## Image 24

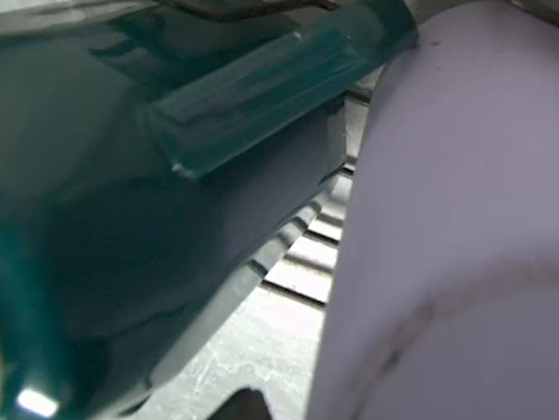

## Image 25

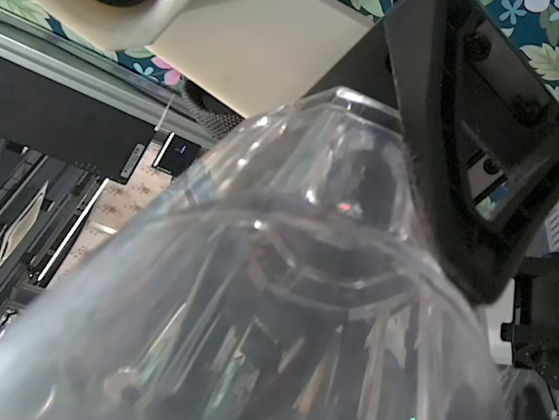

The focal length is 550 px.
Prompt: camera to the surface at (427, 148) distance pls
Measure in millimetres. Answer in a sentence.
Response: The depth is 113 mm.

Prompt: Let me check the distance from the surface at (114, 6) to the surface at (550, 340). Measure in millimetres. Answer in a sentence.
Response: The distance is about 385 mm.

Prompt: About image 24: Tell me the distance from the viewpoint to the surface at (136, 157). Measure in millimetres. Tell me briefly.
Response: Looks like 108 mm.

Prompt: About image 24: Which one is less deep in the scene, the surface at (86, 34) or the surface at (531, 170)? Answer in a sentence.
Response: It looks like the surface at (531, 170) is nearer.

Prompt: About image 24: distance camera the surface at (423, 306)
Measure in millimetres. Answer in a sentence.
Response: I'd estimate 59 mm.

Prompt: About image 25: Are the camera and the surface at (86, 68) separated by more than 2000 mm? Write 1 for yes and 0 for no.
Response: 0

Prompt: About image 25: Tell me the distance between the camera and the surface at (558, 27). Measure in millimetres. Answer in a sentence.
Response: The camera is 572 mm from the surface at (558, 27).

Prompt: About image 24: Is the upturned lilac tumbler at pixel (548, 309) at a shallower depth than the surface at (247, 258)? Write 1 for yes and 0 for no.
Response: 1

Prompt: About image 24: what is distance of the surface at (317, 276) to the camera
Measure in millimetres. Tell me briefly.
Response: 242 mm, roughly.

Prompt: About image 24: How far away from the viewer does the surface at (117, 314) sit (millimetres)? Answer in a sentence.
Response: It's roughly 108 mm from the lens.

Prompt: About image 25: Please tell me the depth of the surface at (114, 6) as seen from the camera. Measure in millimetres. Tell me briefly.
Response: 163 mm.

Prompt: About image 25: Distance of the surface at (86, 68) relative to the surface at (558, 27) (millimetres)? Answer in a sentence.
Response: It's about 592 mm.

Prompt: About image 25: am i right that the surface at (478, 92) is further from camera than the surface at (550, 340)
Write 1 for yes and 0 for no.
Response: 0

